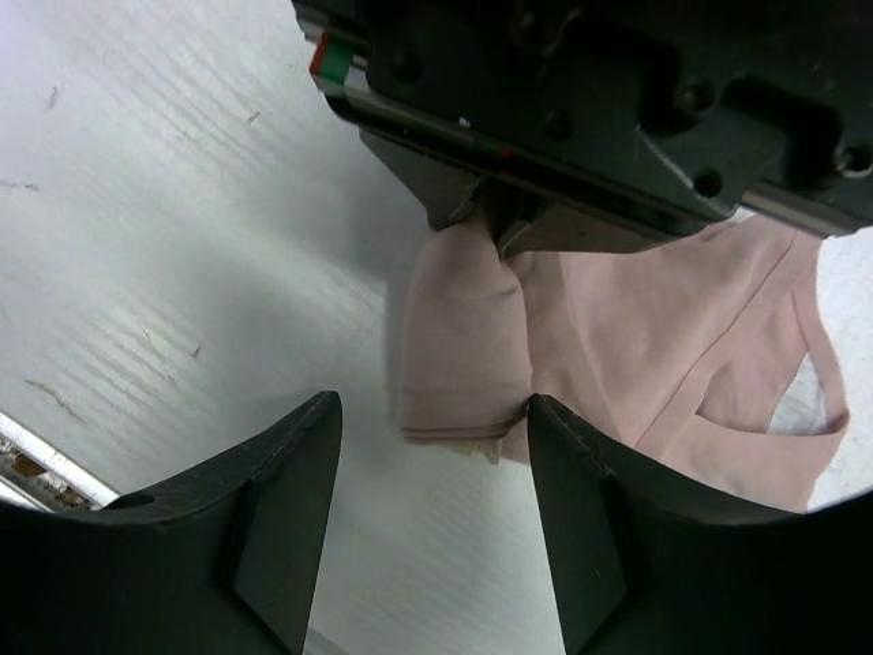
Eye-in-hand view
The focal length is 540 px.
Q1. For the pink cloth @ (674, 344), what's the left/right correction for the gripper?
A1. 8.2 centimetres to the right or so.

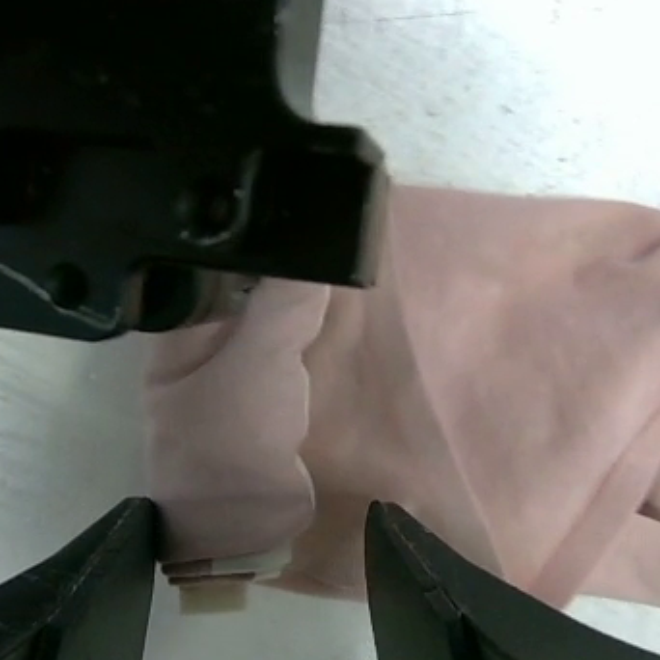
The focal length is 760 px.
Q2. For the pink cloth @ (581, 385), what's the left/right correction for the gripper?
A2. 7.4 centimetres to the right or so.

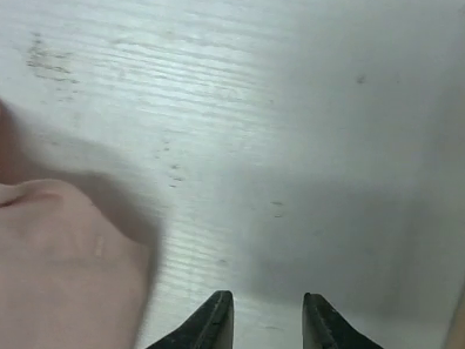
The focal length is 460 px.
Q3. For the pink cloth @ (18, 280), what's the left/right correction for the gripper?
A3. 9.7 centimetres to the left or so.

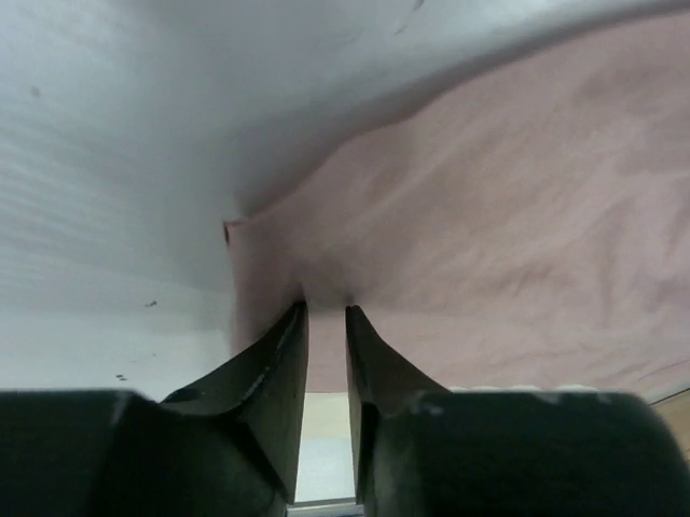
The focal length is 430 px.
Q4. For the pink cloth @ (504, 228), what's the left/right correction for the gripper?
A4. 5.8 centimetres to the right or so.

